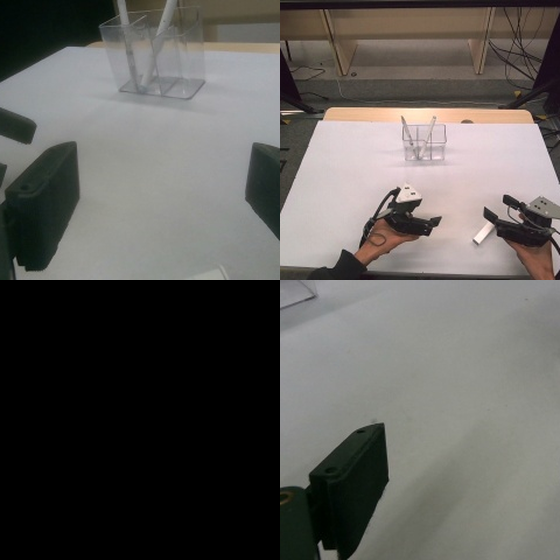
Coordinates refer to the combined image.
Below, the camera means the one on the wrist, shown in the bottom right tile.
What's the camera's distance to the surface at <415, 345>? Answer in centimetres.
~21.8 centimetres
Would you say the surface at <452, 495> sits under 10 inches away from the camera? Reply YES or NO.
YES
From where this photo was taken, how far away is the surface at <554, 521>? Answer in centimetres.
~14.4 centimetres
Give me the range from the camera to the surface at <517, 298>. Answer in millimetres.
~274 millimetres
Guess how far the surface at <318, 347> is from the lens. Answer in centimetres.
~20.9 centimetres
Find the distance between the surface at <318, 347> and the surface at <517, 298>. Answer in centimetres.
~21.4 centimetres
